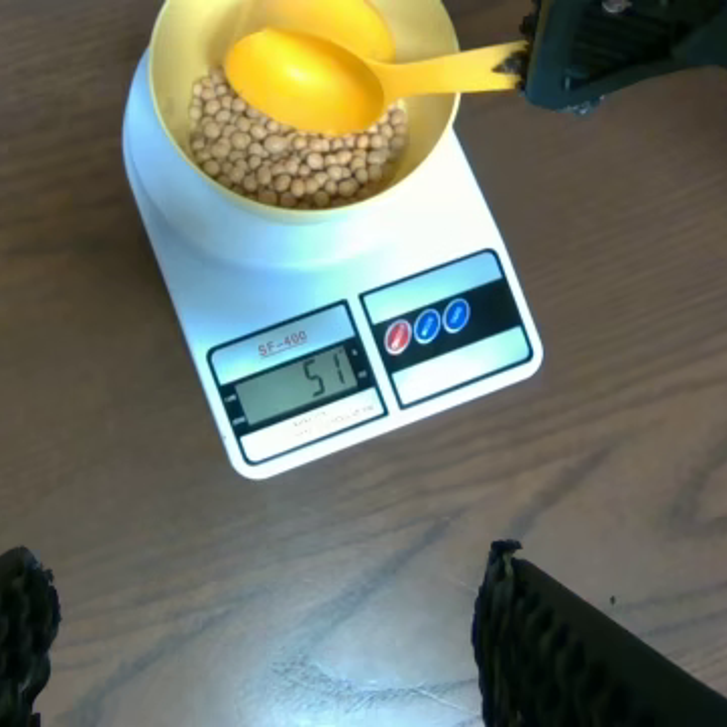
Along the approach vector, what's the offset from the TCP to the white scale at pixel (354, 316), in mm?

~204 mm

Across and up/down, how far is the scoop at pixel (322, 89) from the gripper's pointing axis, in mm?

20 mm right, 56 mm up

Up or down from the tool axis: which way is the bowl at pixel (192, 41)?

up

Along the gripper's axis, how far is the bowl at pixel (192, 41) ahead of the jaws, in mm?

~224 mm

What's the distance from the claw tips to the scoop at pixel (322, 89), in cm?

~21.8 cm

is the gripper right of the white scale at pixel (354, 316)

no

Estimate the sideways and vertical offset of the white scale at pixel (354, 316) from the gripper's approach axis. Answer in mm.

37 mm right, 38 mm down

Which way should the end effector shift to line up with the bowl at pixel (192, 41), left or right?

left

